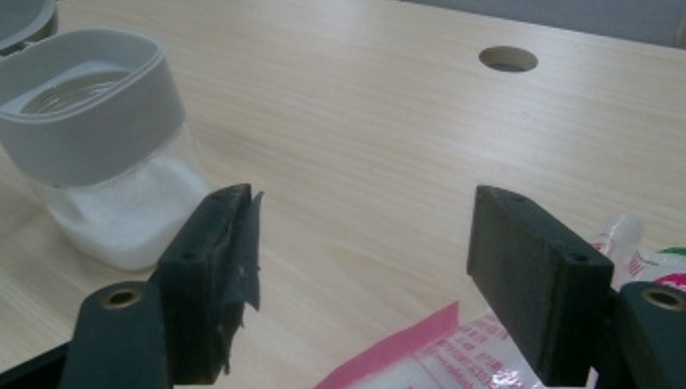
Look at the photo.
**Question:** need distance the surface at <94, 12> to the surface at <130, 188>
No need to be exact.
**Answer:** Around 0.41 m.

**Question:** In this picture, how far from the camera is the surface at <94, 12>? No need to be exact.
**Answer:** It's 0.50 m away.

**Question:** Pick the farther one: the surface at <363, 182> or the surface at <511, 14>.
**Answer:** That would be the surface at <511, 14>.

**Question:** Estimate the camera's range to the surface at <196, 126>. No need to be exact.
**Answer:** Depth: 0.33 m.

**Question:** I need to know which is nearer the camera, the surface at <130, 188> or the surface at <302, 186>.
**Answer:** Closer: the surface at <130, 188>

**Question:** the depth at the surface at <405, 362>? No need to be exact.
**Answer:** Around 0.15 m.

